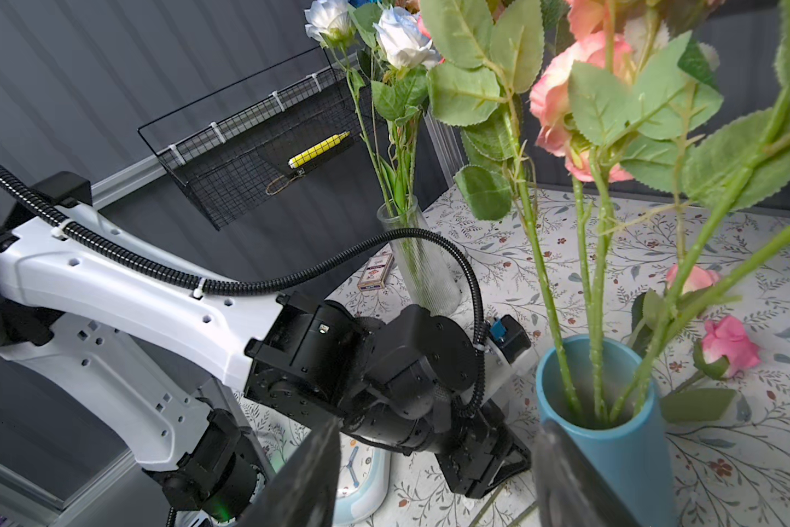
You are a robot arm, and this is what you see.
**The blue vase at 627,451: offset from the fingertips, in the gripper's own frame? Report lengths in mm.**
110 millimetres to the right, 113 millimetres down, 72 millimetres forward

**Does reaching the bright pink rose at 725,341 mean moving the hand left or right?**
right

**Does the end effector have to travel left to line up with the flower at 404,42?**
yes

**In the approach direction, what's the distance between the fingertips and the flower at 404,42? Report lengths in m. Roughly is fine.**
0.38 metres

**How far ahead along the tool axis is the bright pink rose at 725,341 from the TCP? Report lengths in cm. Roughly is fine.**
23 centimetres

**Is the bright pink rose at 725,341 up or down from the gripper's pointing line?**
down

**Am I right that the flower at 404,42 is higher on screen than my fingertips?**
yes

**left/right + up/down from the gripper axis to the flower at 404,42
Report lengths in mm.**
31 millimetres to the left, 78 millimetres up

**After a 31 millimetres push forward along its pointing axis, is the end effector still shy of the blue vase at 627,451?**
yes

